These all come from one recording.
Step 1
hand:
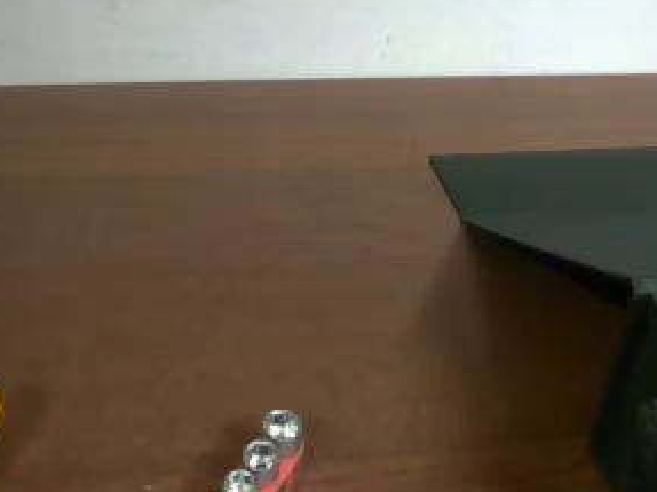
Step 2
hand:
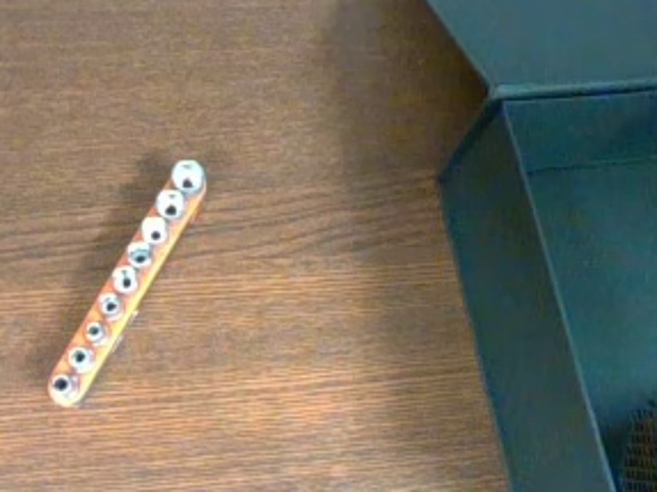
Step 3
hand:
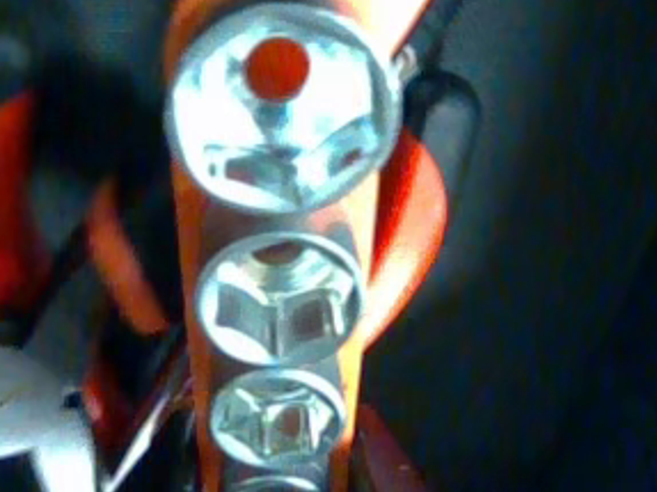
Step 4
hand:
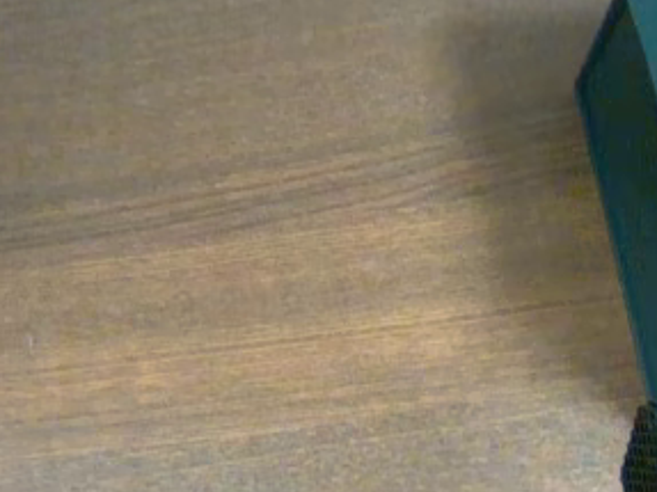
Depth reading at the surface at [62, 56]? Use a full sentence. Looking through the camera, the surface at [62, 56] is about 42.2 cm away.
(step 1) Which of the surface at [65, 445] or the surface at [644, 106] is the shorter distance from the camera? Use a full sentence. Weighing the surface at [65, 445] against the surface at [644, 106] for camera distance, the nearer is the surface at [65, 445].
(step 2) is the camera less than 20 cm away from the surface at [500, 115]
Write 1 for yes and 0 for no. 0
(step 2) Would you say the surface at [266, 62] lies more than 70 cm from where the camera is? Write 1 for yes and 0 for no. 0
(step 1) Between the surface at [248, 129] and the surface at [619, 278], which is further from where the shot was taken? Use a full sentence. Measured from the camera, the farther of the surface at [619, 278] and the surface at [248, 129] is the surface at [248, 129].
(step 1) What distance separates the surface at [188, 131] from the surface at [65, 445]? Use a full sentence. Measured in 3D, the distance from the surface at [188, 131] to the surface at [65, 445] is 28.3 cm.
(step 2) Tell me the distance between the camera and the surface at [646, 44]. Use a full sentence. The surface at [646, 44] has a depth from the camera of 34.2 cm.
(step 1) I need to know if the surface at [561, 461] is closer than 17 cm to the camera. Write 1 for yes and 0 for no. 0
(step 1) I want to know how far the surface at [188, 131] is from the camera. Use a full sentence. Seen from the camera, the surface at [188, 131] lies at a depth of 53.1 cm.
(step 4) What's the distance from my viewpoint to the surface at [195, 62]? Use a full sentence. The surface at [195, 62] appears at a camera distance of 41.7 cm.
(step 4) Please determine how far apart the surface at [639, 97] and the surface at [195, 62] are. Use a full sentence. The distance of the surface at [639, 97] from the surface at [195, 62] is about 23.4 cm.
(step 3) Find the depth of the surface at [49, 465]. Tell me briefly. The surface at [49, 465] sits 10.8 cm from the camera.
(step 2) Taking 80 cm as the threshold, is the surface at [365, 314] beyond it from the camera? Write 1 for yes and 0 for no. 0
